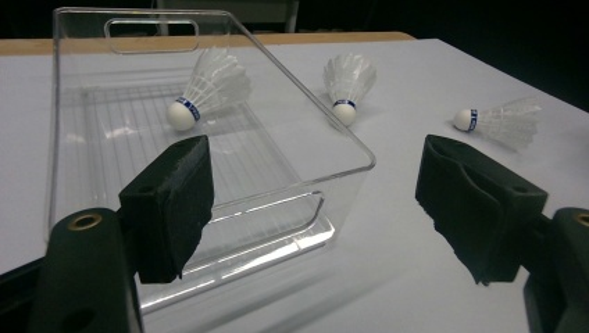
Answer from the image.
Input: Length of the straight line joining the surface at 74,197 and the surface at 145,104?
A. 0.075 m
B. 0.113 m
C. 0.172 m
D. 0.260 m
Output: C
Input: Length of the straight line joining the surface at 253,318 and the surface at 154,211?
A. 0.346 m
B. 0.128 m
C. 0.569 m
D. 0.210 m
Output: B
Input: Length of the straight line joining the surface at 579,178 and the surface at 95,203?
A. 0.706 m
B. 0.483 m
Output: B
